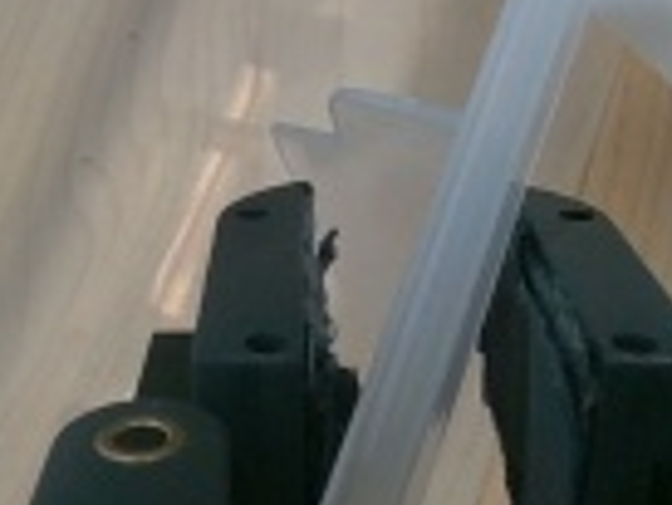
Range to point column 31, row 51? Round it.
It's 22 cm away.
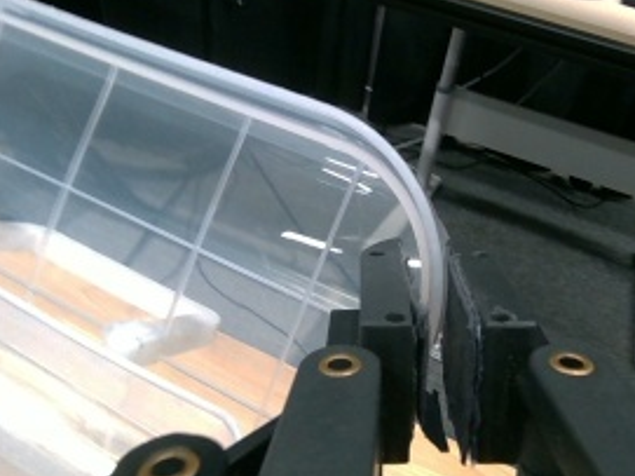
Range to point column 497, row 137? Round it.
It's 146 cm away.
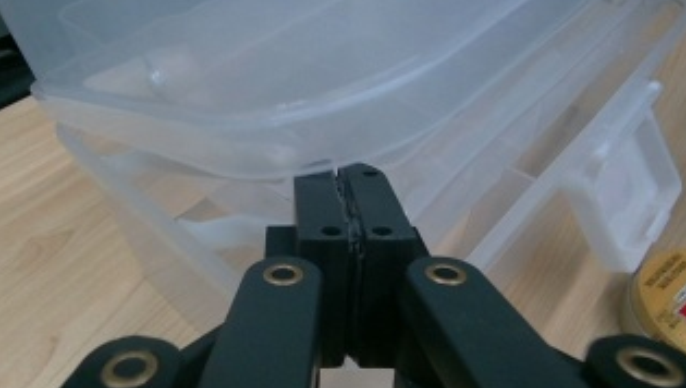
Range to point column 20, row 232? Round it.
It's 28 cm away.
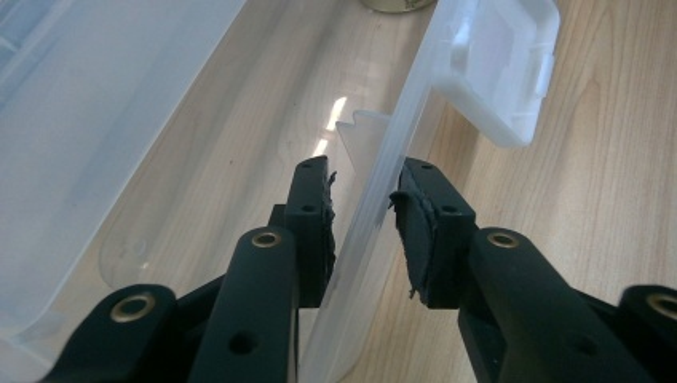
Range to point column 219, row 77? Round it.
It's 25 cm away.
